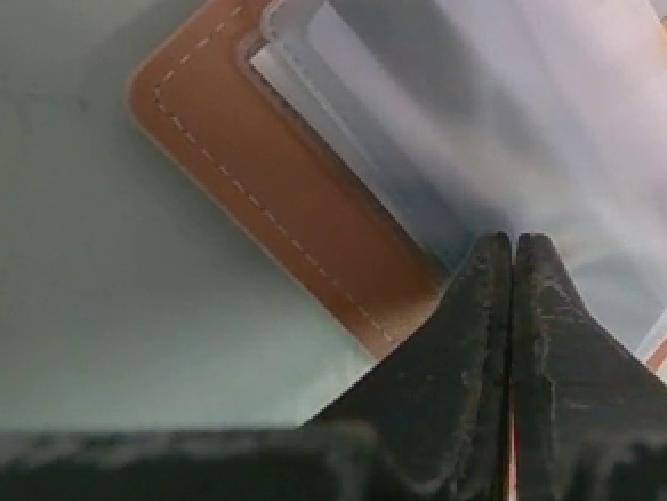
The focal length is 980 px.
**Tell me the distance between the point at 282,30 and the point at 202,467. (in inches)**
4.0

**How far away does the point at 624,335 sit from the point where this was shot? (in inches)**
6.5

**What depth does the camera see the point at 307,122 at? (in inches)**
5.3

**Kindly provide the distance between the point at 307,122 and the point at 387,433. (in inches)**
2.6

**Range to the point at 563,51? (in inches)**
5.6

**How far does the point at 595,433 lie from the point of view of this shot? (in inches)**
3.0

**Quick one: depth of the point at 387,433? (in inches)**
3.1

**Estimate the distance from the camera to the point at 282,30. (in inches)**
5.1

